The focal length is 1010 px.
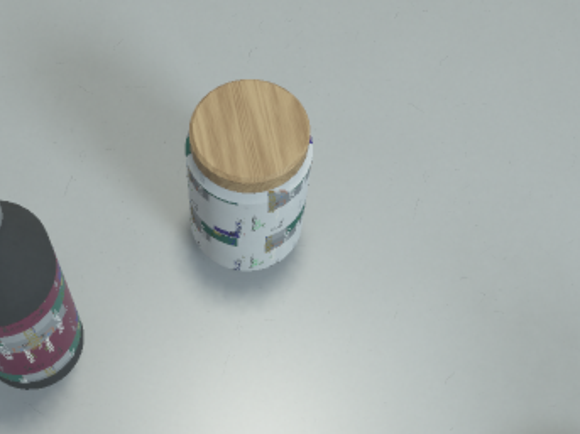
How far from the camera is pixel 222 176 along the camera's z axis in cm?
50.3

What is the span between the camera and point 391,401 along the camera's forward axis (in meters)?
0.573

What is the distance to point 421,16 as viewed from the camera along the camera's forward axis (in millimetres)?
691

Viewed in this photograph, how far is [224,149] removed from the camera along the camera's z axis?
1.666ft

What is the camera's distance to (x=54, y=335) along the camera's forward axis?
0.514 m

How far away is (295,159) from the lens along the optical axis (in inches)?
19.99
